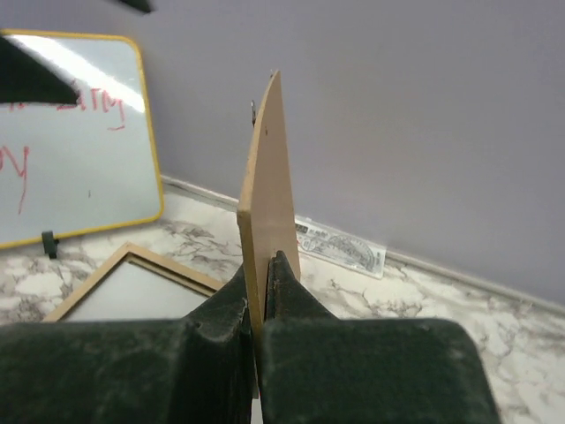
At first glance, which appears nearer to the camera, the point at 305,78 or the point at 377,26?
the point at 377,26

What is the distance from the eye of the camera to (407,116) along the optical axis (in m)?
0.48

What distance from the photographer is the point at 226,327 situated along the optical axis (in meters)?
0.07

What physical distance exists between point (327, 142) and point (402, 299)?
276 millimetres

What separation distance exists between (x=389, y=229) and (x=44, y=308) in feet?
1.74

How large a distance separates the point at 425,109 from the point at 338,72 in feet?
0.42

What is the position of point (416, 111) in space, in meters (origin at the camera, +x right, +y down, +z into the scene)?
(0.178, -0.140, 0.468)

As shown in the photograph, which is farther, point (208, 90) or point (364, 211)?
point (364, 211)

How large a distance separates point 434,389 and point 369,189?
1.822 ft

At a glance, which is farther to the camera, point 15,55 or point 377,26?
point 377,26

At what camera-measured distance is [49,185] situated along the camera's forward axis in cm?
48.4

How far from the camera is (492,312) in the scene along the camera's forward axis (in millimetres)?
565

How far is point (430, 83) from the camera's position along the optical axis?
0.44m

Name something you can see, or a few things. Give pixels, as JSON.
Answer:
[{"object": "clear ruler", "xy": [340, 247]}, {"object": "board", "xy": [269, 177]}]

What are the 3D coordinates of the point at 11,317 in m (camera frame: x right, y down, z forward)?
(-0.338, 0.127, 0.421)

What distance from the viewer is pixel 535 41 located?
1.265 ft

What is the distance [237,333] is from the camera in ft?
0.21

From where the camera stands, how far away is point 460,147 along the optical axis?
48.4 centimetres
